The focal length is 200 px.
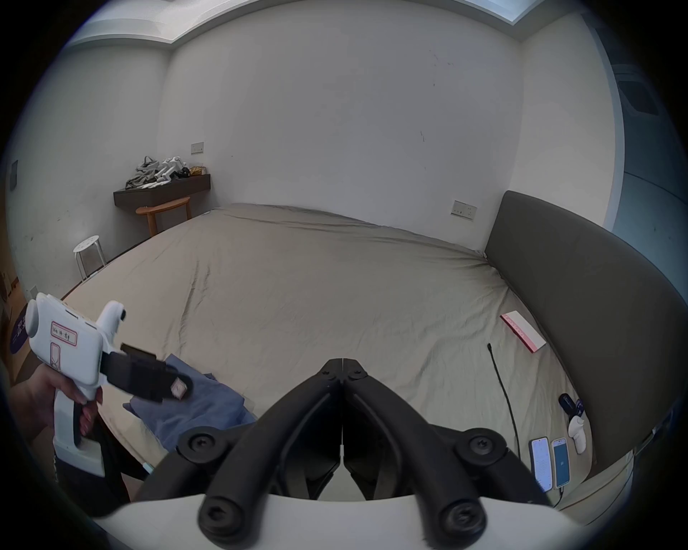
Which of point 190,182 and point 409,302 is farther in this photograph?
point 190,182

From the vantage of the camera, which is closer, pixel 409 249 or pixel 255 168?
pixel 409 249

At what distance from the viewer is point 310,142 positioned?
115.3 cm

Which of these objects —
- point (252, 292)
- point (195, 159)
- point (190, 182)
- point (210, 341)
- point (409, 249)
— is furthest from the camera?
point (195, 159)

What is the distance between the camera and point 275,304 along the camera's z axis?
1.828ft

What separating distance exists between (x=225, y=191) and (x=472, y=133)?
1889mm

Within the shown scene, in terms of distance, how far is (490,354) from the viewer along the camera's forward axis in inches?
18.84

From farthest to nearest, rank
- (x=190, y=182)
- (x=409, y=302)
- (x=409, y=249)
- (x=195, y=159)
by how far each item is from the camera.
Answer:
(x=195, y=159) → (x=190, y=182) → (x=409, y=249) → (x=409, y=302)

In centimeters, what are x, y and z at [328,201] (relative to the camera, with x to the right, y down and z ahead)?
(-11.1, -51.0, 133.9)

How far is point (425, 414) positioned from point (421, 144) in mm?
1343

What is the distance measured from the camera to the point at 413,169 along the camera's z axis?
1.13m

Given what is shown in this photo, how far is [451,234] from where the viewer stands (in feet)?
4.20

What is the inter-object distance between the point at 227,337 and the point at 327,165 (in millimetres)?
1194

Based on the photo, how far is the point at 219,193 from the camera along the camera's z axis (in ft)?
4.72

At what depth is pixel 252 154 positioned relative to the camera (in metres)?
1.24

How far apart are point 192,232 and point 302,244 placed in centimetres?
63.5

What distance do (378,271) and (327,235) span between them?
15.33 inches

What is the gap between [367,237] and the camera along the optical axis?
110.3cm

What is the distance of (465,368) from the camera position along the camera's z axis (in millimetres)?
435

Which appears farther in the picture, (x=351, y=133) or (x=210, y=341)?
(x=351, y=133)

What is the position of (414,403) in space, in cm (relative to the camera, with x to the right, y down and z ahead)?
(14.7, 26.8, 35.3)

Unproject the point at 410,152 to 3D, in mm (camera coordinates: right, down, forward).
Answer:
(418, -770, 1078)

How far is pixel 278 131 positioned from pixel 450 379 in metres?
1.61
